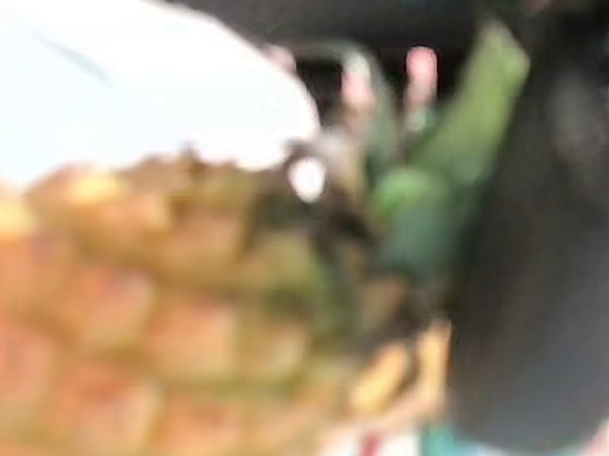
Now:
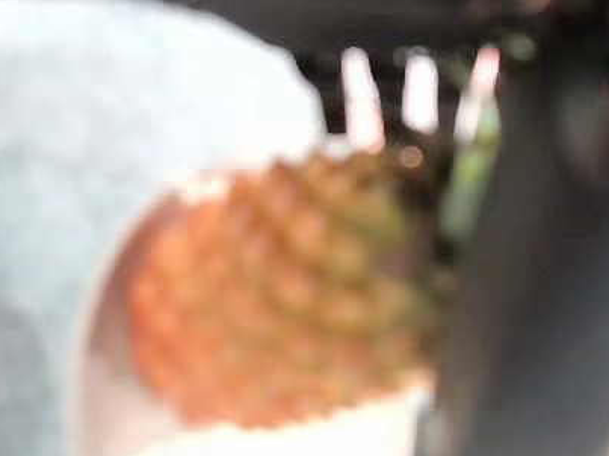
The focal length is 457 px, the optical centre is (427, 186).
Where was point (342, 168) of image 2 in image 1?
moved
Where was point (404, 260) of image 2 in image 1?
moved
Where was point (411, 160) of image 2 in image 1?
moved
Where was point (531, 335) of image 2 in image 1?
on the gripper
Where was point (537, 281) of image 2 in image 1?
on the gripper
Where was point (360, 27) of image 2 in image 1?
on the gripper
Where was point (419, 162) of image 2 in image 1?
moved
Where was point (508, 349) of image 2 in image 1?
on the gripper
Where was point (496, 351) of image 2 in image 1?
on the gripper
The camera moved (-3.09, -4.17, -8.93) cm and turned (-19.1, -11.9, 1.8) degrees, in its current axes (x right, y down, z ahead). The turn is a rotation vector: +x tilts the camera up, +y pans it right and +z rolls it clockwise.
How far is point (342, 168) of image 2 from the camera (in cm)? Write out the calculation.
In image 1: it moved, so can't triangulate
Estimated depth ≈ 10.7 cm
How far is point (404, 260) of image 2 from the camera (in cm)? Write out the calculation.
In image 1: it moved, so can't triangulate
Estimated depth ≈ 10.1 cm
